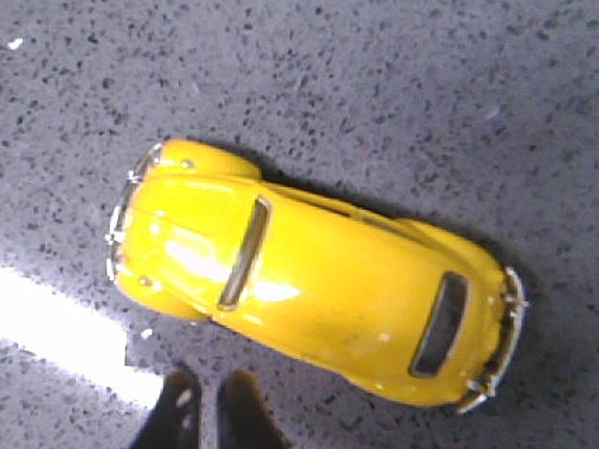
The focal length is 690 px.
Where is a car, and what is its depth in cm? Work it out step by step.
Pixel: (393, 303)
Opposite edges: (286, 354), (344, 201)
Apparent span = sqrt((344 - 286)^2 + (354 - 201)^2) = 164 px
True span ≈ 4.2 cm
Distance from the camera = focal length * true span / apparent span = 690 * 4.2 / 164 = 17.7 cm
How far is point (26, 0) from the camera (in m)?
0.217
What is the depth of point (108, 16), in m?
0.214
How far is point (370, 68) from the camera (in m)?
0.205
